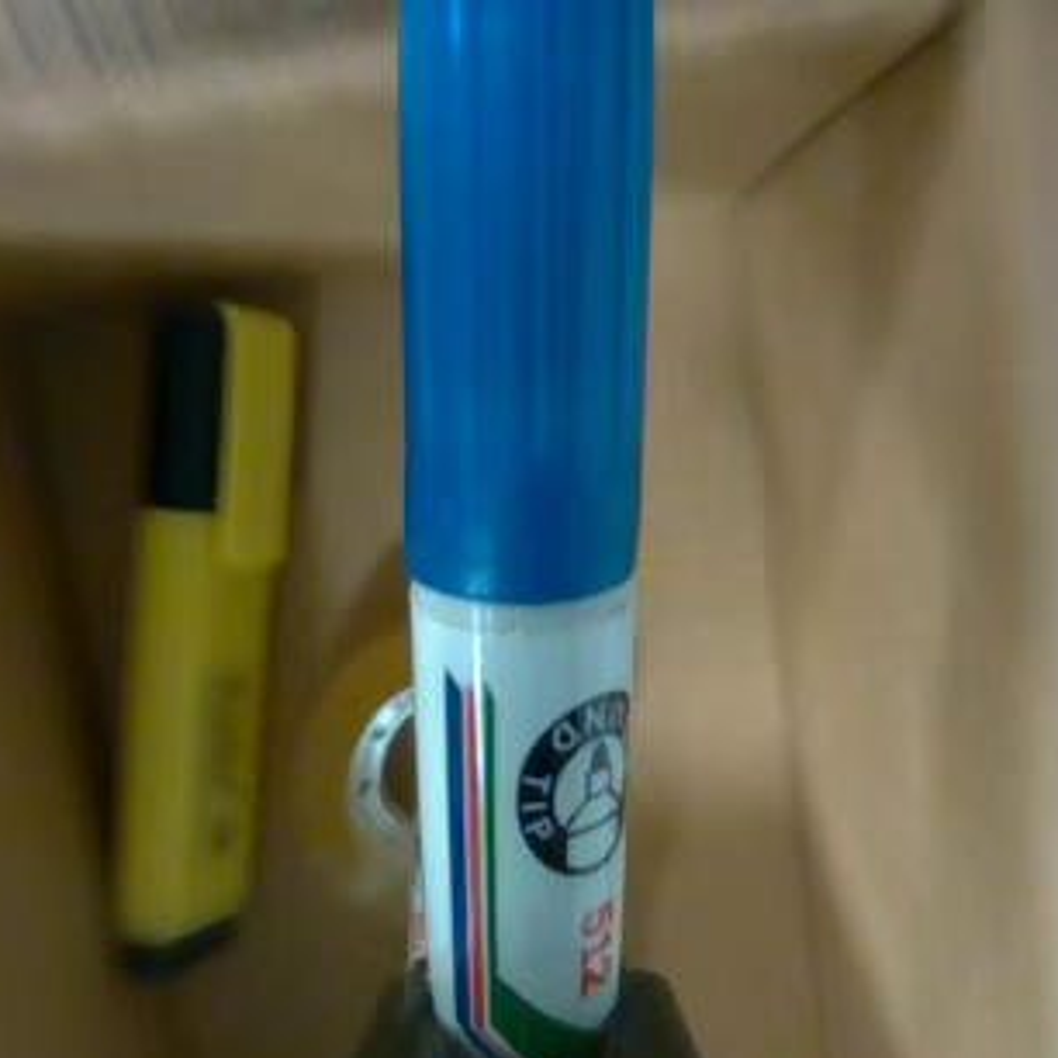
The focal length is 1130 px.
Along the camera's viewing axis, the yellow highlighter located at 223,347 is 18.8 cm out.
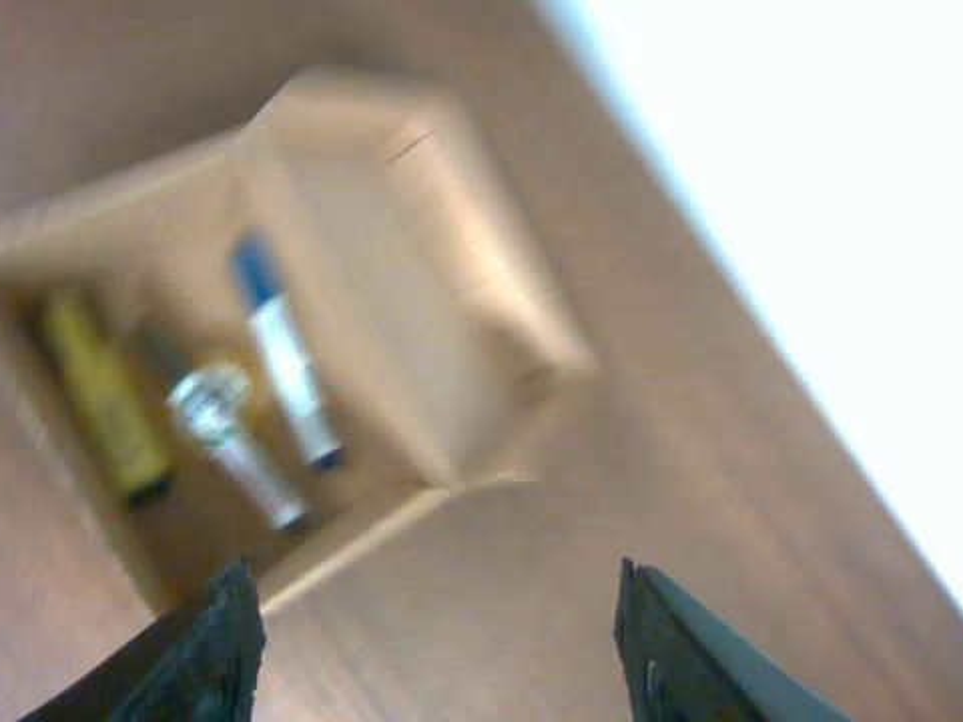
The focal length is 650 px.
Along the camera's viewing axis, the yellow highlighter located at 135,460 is 33.6 cm out.
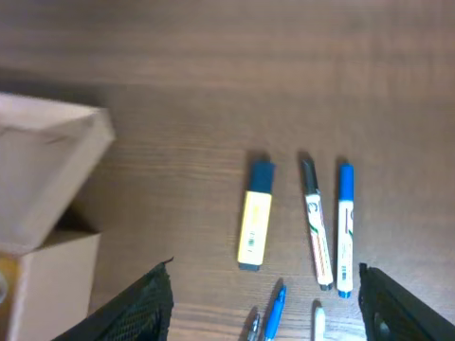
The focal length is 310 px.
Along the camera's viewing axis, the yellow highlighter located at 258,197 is 32.1 cm out.
